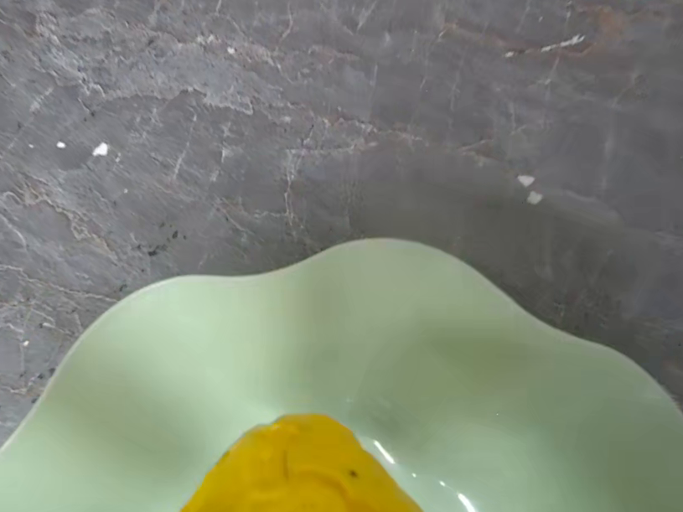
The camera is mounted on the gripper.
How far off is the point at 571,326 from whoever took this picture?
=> roughly 220 millimetres
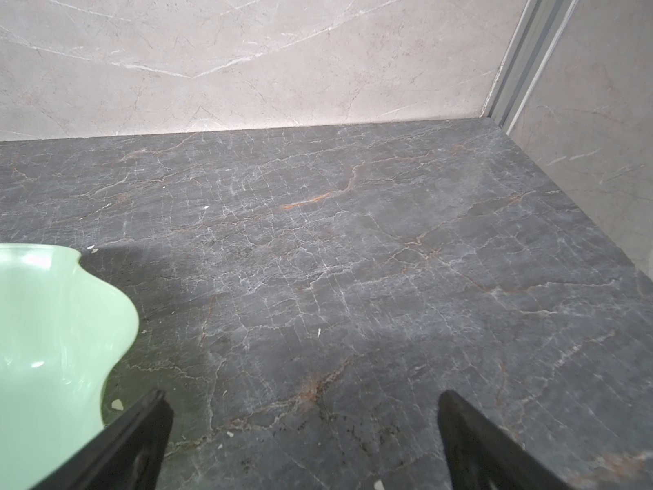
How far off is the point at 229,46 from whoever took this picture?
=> roughly 331 millimetres
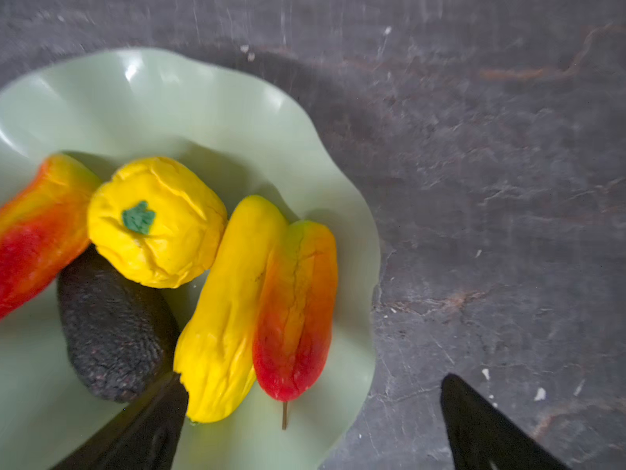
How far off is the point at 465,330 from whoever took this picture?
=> roughly 200 millimetres
